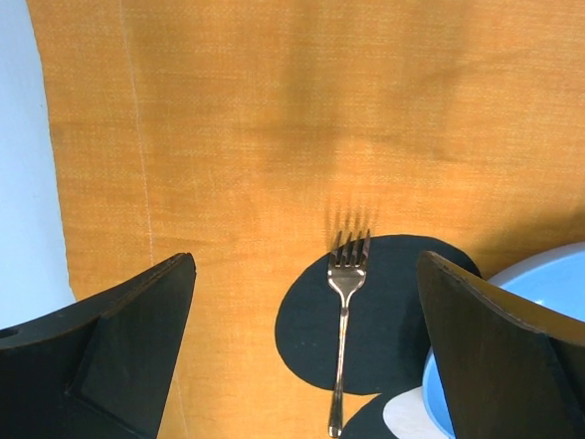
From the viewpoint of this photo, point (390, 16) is seven inches away.
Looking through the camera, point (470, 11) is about seven inches away.
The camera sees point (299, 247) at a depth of nine inches.
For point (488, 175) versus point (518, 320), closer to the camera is point (518, 320).
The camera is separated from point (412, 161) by eight inches.
